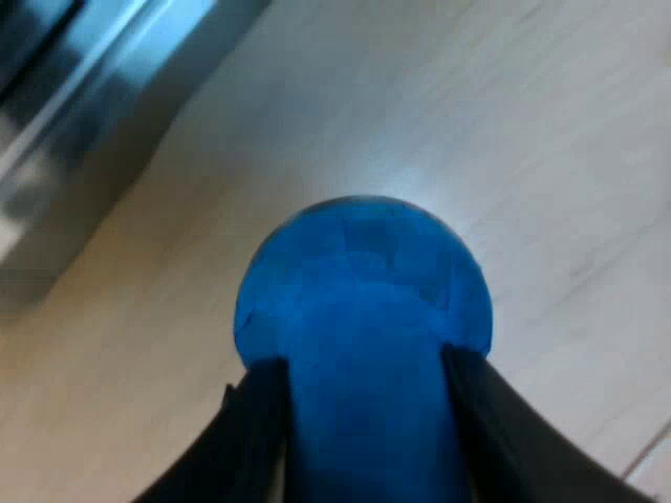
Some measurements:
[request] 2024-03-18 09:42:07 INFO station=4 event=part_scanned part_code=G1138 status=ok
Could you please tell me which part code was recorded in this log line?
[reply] The recorded part code is G1138.
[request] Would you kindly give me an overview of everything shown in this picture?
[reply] A smooth blue object with a rounded edge is at the lower middle, between two dark gripper fingers. Behind it is a pale, wood-like surface, and part of a shiny, metallic-looking item shows in the top left corner. The picture is rather blurry.
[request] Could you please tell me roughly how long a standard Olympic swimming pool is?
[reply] A standard Olympic swimming pool is 50 metres long.
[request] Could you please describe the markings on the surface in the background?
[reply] It has faint, streaky lines like wood grain running diagonally.
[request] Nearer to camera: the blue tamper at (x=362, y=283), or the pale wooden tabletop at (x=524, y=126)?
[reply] the blue tamper
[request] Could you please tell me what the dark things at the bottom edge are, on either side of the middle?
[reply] The gripper's fingers
